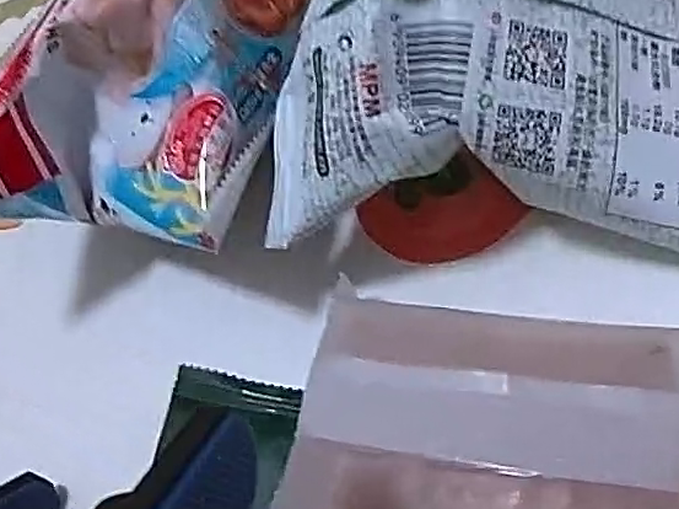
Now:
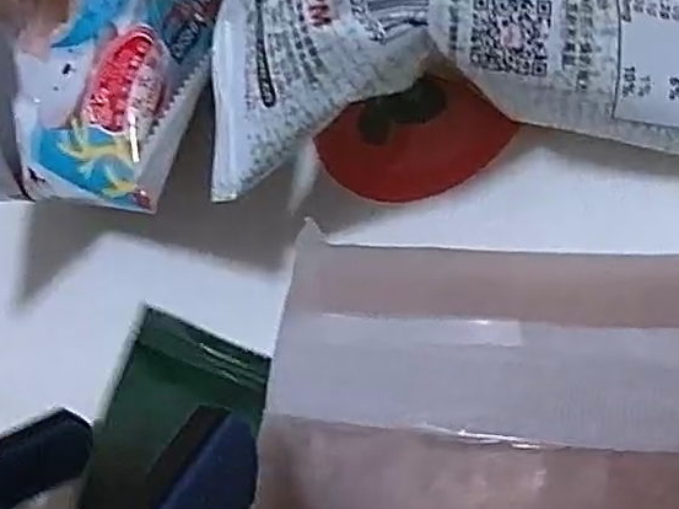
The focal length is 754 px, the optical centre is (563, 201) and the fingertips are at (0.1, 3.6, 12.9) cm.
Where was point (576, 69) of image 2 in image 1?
[577, 171]
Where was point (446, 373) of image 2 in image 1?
[446, 411]
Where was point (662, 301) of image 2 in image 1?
[626, 364]
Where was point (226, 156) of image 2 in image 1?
[281, 212]
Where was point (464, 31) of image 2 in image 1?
[489, 133]
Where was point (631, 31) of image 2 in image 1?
[626, 142]
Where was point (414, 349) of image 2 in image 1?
[421, 391]
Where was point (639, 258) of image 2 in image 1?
[611, 328]
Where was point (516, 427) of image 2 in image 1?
[500, 457]
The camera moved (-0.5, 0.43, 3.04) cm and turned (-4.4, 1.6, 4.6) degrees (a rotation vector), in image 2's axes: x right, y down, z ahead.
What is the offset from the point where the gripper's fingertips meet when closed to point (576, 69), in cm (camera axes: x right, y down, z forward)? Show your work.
Same point in image 1: (577, 171)
Lens distortion: small
Without the rotation = (577, 171) rotated by (4.4, -1.6, -4.6) degrees = (551, 113)
Shift in y = 113 − 69 = 44 px
Pixels from centre = 113 − 201 = -88 px
Depth = (focal length × move down − pixels from centre × move ahead) ÷ shift = (754 × 0.43 − (-88) × 3.04) ÷ 44 = (324.22 − (-267.52)) ÷ 44 = 591.74 ÷ 44 = 13.4 cm
Right of the camera = (x − centre x) × depth ÷ focal length = (576 − 563) × 13.4 ÷ 754 = 0.2 cm
Down from the camera = (y − centre y) × depth ÷ focal length = (69 − 201) × 13.4 ÷ 754 = -2.3 cm
Offset = (right, down, depth) − fingertips = (0.2, -2.3, 13.4) − (0.1, 3.6, 12.9) = (0.1, -5.9, 0.5) cm
Is that point where the fingertips would close? no
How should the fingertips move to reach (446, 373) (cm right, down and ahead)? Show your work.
Same point in image 1: (446, 411)
Lens distortion: too large to triangulate
Estimated depth ≈ 11.8 cm
Right of the camera = (x − centre x) × depth ÷ focal length = (446 − 563) × 11.8 ÷ 754 = -1.8 cm
Down from the camera = (y − centre y) × depth ÷ focal length = (373 − 201) × 11.8 ÷ 754 = 2.7 cm
Offset = (right, down, depth) − fingertips = (-1.8, 2.7, 11.8) − (0.1, 3.6, 12.9) = (-1.9, -0.9, -1.1) cm
Is that point where the fingertips would close? maybe
